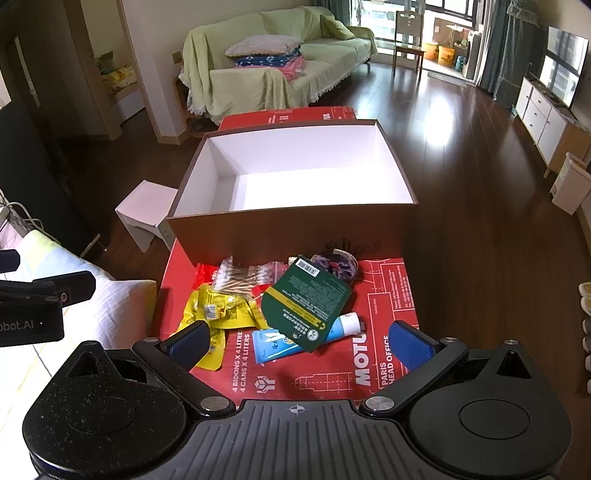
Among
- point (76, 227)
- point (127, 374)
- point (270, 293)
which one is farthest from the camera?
point (76, 227)

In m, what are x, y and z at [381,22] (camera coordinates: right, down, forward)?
(1.314, -3.396, 3.245)

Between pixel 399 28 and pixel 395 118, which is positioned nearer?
pixel 395 118

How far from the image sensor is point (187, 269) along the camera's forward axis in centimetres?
45.3

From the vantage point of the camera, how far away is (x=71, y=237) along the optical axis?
1092 mm

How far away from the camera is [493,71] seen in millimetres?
2575

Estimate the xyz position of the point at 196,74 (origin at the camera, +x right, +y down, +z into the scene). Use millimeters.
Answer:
(-659, -1122, 1573)

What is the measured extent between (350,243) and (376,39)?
4.472 meters

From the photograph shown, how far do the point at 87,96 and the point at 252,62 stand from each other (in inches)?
72.18

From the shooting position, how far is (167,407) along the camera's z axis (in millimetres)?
49

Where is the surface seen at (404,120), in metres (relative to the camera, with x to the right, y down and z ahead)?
(0.934, -1.040, 2.155)

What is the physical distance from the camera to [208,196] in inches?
20.77

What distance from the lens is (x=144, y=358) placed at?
73mm

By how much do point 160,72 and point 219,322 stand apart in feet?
6.598

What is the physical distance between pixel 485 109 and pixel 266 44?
2579mm

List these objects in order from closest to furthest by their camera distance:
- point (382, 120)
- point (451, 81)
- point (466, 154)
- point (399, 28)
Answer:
point (466, 154)
point (382, 120)
point (399, 28)
point (451, 81)

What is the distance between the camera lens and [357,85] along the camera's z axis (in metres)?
2.723

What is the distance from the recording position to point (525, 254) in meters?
1.198

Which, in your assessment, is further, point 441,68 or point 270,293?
point 441,68

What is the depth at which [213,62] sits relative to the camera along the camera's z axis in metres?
1.589

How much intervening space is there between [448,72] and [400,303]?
14.855 ft

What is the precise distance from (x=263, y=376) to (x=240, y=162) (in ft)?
1.393

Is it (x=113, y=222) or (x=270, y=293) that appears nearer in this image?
(x=270, y=293)
